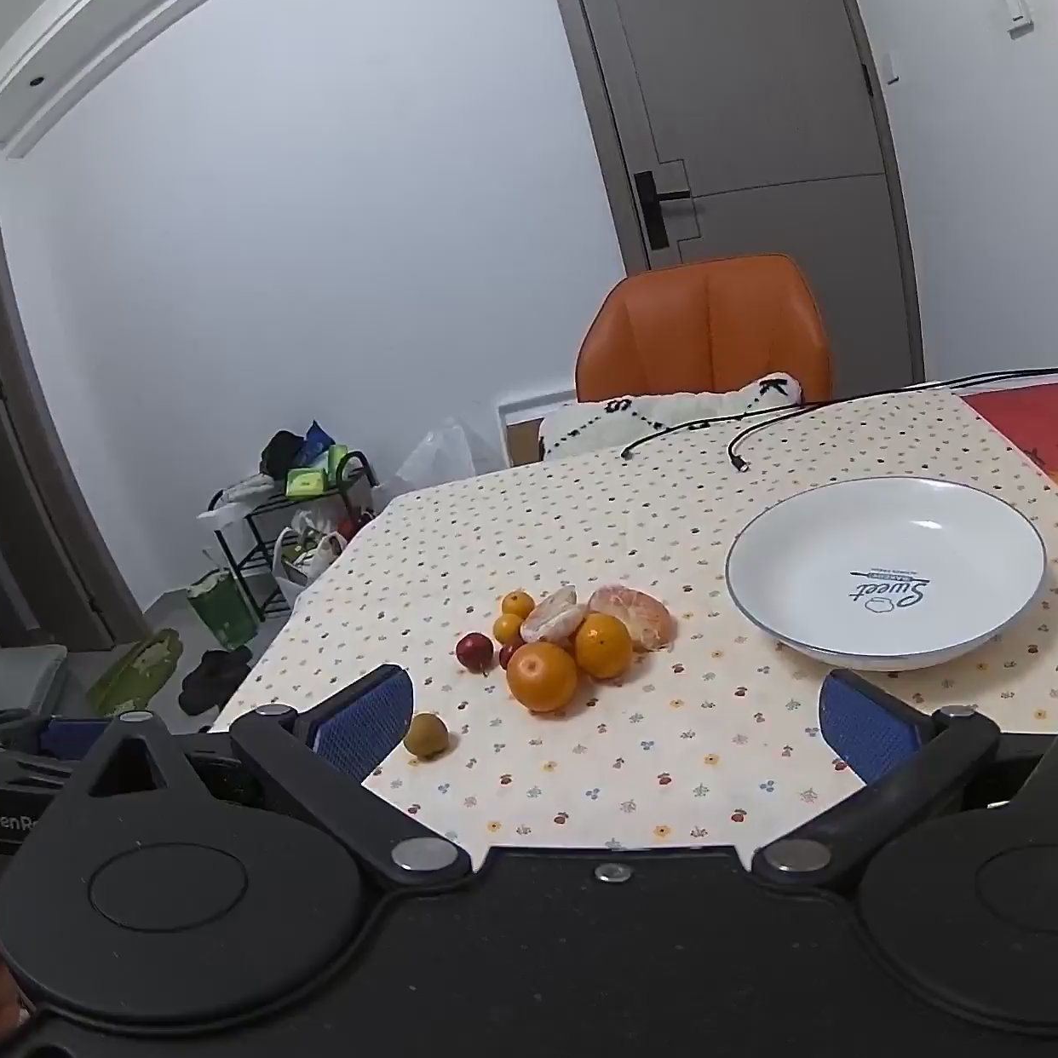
Is the white plate at pixel (885, 573) supposed to come closer to the camera or go farther from the camera to get to the rack at pixel (255, 561)? -> farther
Tell me which way the rack at pixel (255, 561) should move sideways to be centred in the frame. -> right
The flower-print cloth at pixel (705, 746) is fixed. To meet it, should the rack at pixel (255, 561) go farther from the camera or closer to the camera? Reply with one of those two words. -> closer
which way does the white plate at pixel (885, 573) move in the image to get to the flower-print cloth at pixel (705, 746), up or down? -> down
Depth from the camera, the rack at pixel (255, 561) as reference: is the brownish round fruit at pixel (540, 673) farther or closer? -> closer
The flower-print cloth at pixel (705, 746) doesn't move. Which way, right or left, does the brownish round fruit at pixel (540, 673) need to travel in the image to reach it? -> right
Is the rack at pixel (255, 561) sitting left or right of the white plate at pixel (885, 573) in the photo? -> left
Is the brownish round fruit at pixel (540, 673) too wide for gripper fingers that max out at 7.6cm? -> nope
